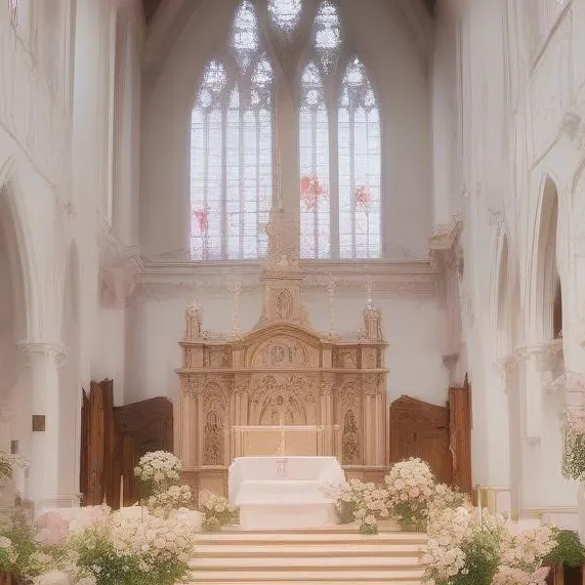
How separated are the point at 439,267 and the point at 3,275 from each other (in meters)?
8.84

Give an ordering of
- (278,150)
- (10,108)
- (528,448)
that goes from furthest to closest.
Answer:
(278,150) → (528,448) → (10,108)

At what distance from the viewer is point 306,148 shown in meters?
23.6

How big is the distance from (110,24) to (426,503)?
10005 millimetres

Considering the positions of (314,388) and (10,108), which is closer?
(10,108)

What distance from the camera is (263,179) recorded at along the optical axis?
2339 centimetres

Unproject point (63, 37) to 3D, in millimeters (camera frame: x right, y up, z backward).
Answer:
(-3247, 3603, -15890)

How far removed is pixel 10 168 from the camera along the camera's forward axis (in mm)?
13121

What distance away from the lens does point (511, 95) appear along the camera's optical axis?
16.6 meters

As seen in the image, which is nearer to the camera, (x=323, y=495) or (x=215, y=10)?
(x=323, y=495)

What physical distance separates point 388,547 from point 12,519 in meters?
6.75

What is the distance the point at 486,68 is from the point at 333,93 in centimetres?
628

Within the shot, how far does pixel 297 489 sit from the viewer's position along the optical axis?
14386mm

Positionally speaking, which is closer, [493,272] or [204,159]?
[493,272]

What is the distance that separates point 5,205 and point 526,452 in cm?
782

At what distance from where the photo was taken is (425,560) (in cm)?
768

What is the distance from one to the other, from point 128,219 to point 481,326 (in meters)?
7.52

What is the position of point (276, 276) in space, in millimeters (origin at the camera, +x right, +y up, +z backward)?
(-291, 286, -19729)

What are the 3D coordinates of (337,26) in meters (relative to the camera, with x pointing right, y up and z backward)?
(0.97, 5.72, -24.21)

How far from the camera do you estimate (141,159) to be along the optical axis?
76.7ft

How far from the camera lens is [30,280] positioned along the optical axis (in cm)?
1439

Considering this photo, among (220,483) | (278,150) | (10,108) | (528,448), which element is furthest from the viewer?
(278,150)

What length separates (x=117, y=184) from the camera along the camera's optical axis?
69.0 feet
